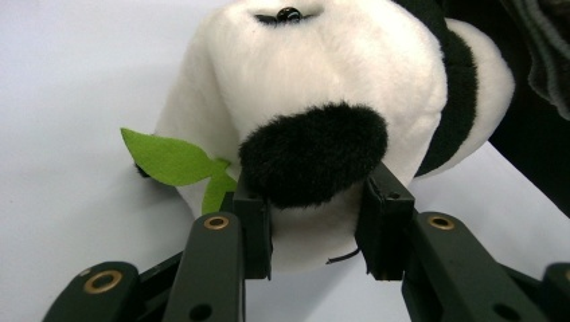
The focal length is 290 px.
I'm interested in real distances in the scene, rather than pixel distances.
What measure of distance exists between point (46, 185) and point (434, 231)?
6.48 inches

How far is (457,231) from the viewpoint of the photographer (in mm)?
66

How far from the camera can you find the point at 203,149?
0.111 m

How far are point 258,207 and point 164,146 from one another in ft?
0.167

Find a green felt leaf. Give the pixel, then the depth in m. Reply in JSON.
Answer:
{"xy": [171, 160], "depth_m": 0.111}

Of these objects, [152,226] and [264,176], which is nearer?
[264,176]

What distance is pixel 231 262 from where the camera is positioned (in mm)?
58

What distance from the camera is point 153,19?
0.243 metres

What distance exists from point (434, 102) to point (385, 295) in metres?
0.139

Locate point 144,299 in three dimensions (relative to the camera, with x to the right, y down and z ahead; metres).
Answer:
(-0.030, 0.030, 0.062)

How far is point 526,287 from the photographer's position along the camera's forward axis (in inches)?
2.41

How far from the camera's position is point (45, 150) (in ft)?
0.481

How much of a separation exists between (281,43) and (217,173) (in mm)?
53

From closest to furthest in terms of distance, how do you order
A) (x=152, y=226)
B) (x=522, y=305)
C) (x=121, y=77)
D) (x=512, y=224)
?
(x=522, y=305) < (x=152, y=226) < (x=121, y=77) < (x=512, y=224)

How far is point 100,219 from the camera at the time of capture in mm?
141

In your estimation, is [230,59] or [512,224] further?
[512,224]

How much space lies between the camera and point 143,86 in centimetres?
19.8

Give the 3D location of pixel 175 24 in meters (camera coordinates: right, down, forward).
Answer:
(-0.095, -0.119, 0.253)
